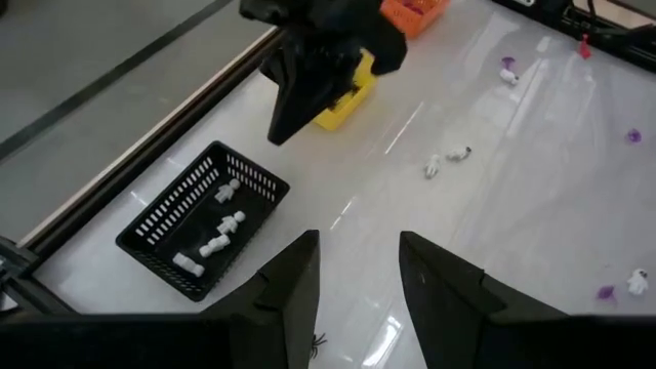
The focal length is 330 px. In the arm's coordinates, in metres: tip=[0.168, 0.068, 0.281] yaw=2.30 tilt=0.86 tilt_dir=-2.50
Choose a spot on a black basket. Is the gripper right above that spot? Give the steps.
Black basket: at (171, 229)
Going straight down, the gripper lands at: (315, 333)
Offset right in the image ~ -0.173 m
Offset up in the image ~ 0.110 m
Image right, in the arm's axes = (cos(yaw), sin(yaw)) = (cos(2.30), sin(2.30)) = (-0.666, 0.746)
Image up, in the arm's axes = (-sin(yaw), cos(yaw)) = (-0.746, -0.666)
Move = offset right * image right + offset up * image up = -0.173 * (-0.666, 0.746) + 0.110 * (-0.746, -0.666) = (0.033, -0.202) m
Target = tip + move = (0.168, 0.068) + (0.033, -0.202) = (0.201, -0.134) m
Length of the move = sqrt(0.033**2 + (-0.202)**2) = 0.205 m
Lined up (within 0.02 m)? 0.205 >= 0.02, so no
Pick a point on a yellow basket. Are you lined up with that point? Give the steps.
Yellow basket: at (331, 118)
Going straight down, the gripper lands at: (315, 333)
Offset right in the image ~ 0.013 m
Offset up in the image ~ 0.259 m
Image right, in the arm's axes = (cos(yaw), sin(yaw)) = (cos(2.30), sin(2.30)) = (-0.666, 0.746)
Image up, in the arm's axes = (-sin(yaw), cos(yaw)) = (-0.746, -0.666)
Move = offset right * image right + offset up * image up = 0.013 * (-0.666, 0.746) + 0.259 * (-0.746, -0.666) = (-0.202, -0.163) m
Target = tip + move = (0.168, 0.068) + (-0.202, -0.163) = (-0.034, -0.095) m
Length of the move = sqrt((-0.202)**2 + (-0.163)**2) = 0.260 m
Lined up (within 0.02 m)? 0.260 >= 0.02, so no
